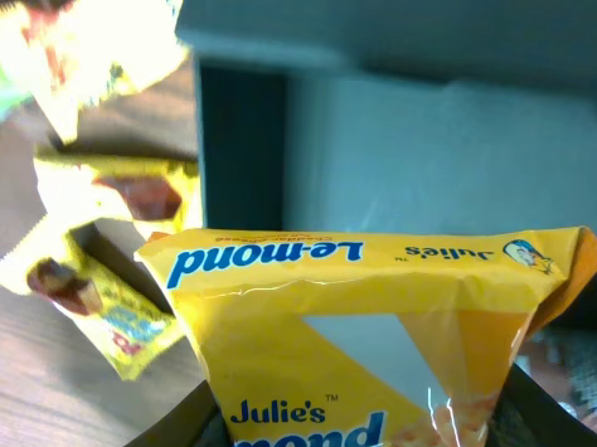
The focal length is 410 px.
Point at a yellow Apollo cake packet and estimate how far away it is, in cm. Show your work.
Position in the image: (48, 268)
Edges: (19, 243), (154, 357)
Apparent size = sqrt((154 - 19)^2 + (357 - 243)^2) = 177 px
True size: about 10.5 cm
Distance from the camera = focal length * true size / apparent size = 410 * 10.5 / 177 = 24.3 cm
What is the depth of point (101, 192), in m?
0.21
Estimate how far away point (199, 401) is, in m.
0.07
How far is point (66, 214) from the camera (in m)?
0.23
